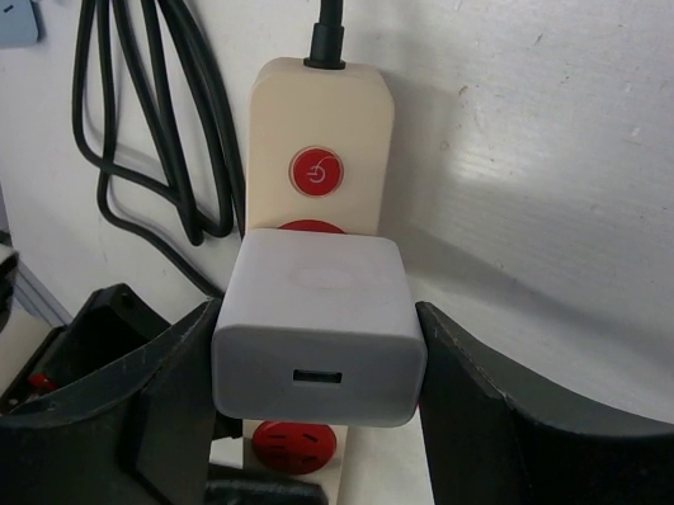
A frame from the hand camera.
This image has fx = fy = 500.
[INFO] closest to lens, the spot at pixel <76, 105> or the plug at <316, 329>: the plug at <316, 329>
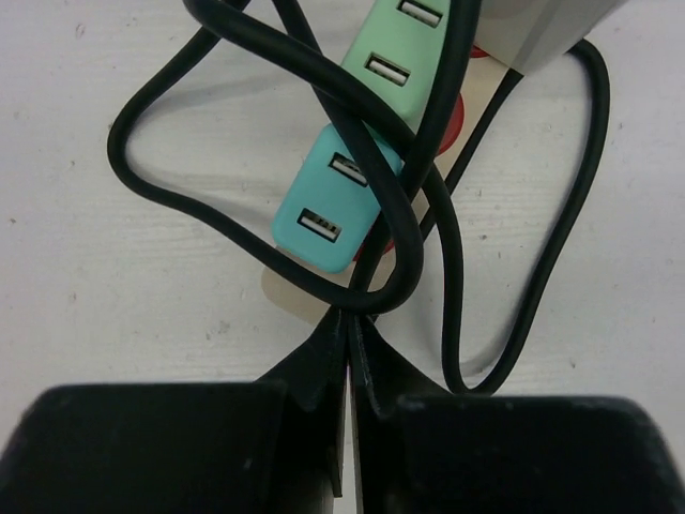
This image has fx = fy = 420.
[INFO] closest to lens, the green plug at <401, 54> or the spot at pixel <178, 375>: the green plug at <401, 54>
